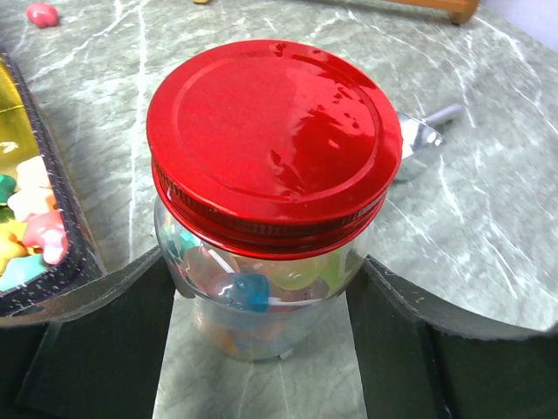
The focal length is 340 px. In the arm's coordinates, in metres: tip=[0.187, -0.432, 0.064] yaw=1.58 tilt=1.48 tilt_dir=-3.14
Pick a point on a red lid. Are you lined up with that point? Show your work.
Red lid: at (275, 140)
Going straight down, the gripper lands at: (264, 252)
Error right in the picture ≈ -0.005 m, after correcting for the viewing angle (in raw pixels, the point is right of the landing spot)
Error up in the picture ≈ -0.013 m, after correcting for the viewing angle (in raw pixels, the point is above the landing spot)
Picture right, in the arm's axes = (cos(yaw), sin(yaw)) = (cos(1.58), sin(1.58)) = (-0.009, 1.000)
Picture up, in the arm's axes = (-sin(yaw), cos(yaw)) = (-1.000, -0.009)
Move = error right * picture right + error up * picture up = -0.005 * (-0.009, 1.000) + (-0.013) * (-1.000, -0.009) = (0.013, -0.005) m
New position = tip + move = (0.187, -0.432) + (0.013, -0.005) = (0.200, -0.437) m
Distance to move = sqrt(0.013^2 + (-0.005)^2) = 0.014 m
Lined up (within 0.02 m)? 0.014 < 0.02, so yes
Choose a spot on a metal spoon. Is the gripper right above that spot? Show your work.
Metal spoon: at (423, 141)
Going straight down, the gripper lands at: (264, 252)
Error right in the picture ≈ 0.107 m
Error up in the picture ≈ 0.102 m
Picture right, in the arm's axes = (cos(yaw), sin(yaw)) = (cos(1.58), sin(1.58)) = (-0.009, 1.000)
Picture up, in the arm's axes = (-sin(yaw), cos(yaw)) = (-1.000, -0.009)
Move = error right * picture right + error up * picture up = 0.107 * (-0.009, 1.000) + 0.102 * (-1.000, -0.009) = (-0.103, 0.106) m
New position = tip + move = (0.187, -0.432) + (-0.103, 0.106) = (0.084, -0.326) m
Distance to move = sqrt((-0.103)^2 + 0.106^2) = 0.148 m
Lined up (within 0.02 m)? 0.148 >= 0.02, so no
